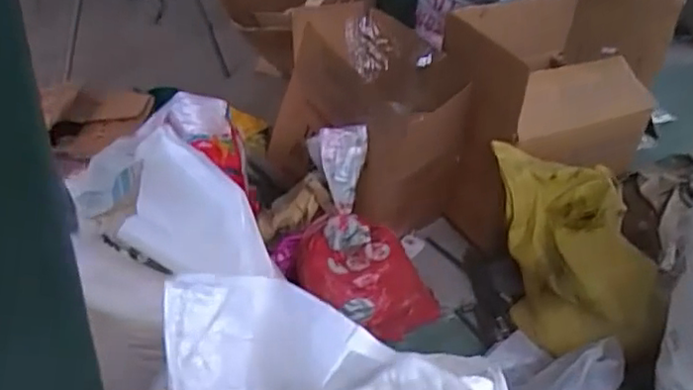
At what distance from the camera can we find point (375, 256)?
131.1 centimetres

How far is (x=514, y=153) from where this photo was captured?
1352 millimetres

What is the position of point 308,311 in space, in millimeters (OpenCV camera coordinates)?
(-39, 120, 660)

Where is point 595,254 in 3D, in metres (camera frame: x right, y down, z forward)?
(0.484, 0.117, 1.241)

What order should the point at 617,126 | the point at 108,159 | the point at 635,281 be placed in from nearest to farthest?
the point at 108,159
the point at 635,281
the point at 617,126

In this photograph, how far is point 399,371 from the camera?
0.38 metres

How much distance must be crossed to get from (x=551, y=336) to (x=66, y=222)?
1.15m

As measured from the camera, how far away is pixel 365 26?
5.082 ft

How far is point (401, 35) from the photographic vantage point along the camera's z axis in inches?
62.24

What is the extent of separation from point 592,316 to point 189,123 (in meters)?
0.88

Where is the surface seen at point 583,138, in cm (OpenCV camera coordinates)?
(52.8, -12.7, 141.9)

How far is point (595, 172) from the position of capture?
1.33 m

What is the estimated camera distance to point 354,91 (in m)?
1.46

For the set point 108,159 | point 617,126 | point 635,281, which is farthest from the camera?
point 617,126

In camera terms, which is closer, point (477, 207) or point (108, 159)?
point (108, 159)

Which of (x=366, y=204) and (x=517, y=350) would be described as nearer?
(x=517, y=350)

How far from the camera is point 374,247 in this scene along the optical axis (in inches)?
52.59

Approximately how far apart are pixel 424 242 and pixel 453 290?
167mm

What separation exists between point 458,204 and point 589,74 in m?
0.46

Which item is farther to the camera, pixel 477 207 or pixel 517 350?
pixel 477 207

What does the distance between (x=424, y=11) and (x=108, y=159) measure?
1238mm

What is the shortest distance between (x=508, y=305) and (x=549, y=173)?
30.8cm

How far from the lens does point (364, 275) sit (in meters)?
1.26
